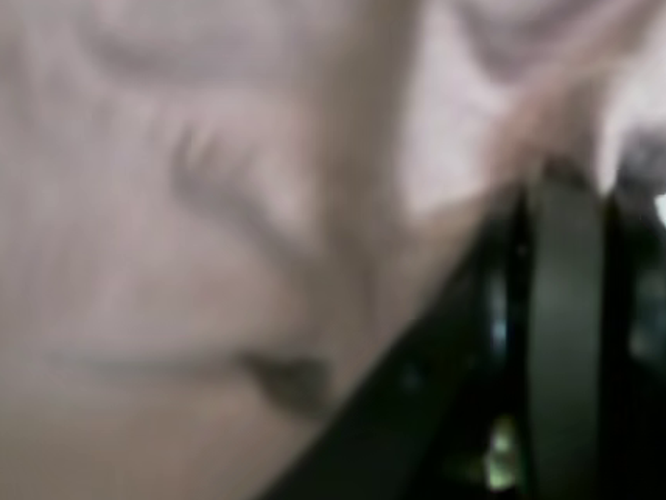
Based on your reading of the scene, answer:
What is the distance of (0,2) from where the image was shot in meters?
0.154

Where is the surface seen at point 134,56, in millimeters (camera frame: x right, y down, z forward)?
(-28, -30, 148)

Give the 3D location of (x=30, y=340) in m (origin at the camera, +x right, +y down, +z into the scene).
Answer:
(-0.045, 0.015, 0.155)

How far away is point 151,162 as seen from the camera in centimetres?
14.4

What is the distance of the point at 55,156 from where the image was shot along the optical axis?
0.499ft

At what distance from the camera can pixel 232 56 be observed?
0.453 feet

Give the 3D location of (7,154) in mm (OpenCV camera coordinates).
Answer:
(-48, -14, 154)

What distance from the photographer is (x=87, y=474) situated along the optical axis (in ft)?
0.508

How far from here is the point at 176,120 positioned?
142mm

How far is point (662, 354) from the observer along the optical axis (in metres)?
0.087

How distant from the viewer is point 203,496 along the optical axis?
149mm

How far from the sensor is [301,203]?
5.27 inches

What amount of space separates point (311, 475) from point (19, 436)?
0.097 meters
